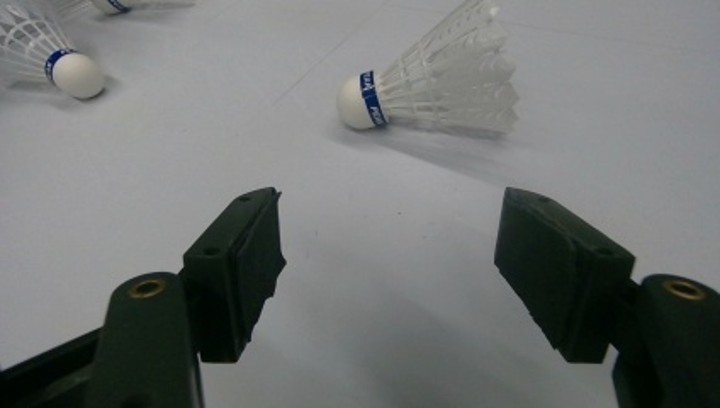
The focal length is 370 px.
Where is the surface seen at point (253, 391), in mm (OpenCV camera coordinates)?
(-33, 59, 116)

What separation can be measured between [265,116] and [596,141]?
0.17m

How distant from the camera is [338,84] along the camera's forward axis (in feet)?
0.71

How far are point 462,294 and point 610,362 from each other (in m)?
0.05

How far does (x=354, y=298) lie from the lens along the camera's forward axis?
0.435ft

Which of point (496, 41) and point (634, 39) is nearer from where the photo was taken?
point (496, 41)

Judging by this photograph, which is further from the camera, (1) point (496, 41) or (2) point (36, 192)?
(2) point (36, 192)

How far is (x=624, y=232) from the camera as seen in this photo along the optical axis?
0.14m

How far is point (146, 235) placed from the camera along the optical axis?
0.16 m

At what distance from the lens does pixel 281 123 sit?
7.86 inches

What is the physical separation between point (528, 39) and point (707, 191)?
0.13 metres

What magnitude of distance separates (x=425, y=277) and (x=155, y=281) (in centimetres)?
9.3

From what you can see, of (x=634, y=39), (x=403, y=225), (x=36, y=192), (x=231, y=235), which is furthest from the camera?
(x=634, y=39)

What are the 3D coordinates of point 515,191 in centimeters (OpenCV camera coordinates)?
(4.0, -0.3, 9.4)

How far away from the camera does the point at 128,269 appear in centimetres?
14.9

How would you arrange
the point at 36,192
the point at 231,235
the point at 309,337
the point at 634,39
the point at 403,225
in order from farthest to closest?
the point at 634,39 > the point at 36,192 > the point at 403,225 > the point at 309,337 > the point at 231,235

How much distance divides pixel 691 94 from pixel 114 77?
0.34 metres

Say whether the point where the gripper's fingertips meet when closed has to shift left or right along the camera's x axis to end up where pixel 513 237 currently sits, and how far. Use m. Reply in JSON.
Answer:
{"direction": "right", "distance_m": 0.029}

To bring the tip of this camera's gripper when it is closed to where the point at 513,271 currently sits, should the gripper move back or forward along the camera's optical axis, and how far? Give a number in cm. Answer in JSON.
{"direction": "back", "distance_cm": 2.1}

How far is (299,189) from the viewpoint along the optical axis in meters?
0.17

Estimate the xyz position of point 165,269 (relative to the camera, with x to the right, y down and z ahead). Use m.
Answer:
(-0.078, 0.026, 0.148)

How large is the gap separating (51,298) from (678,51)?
0.33 meters

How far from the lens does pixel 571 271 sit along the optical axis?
0.230 ft

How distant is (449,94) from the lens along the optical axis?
0.16 meters

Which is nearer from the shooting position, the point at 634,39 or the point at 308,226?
the point at 308,226

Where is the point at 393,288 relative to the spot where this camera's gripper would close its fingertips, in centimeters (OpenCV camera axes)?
(0.3, 2.4, 2.1)

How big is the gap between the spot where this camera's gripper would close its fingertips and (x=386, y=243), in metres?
0.04
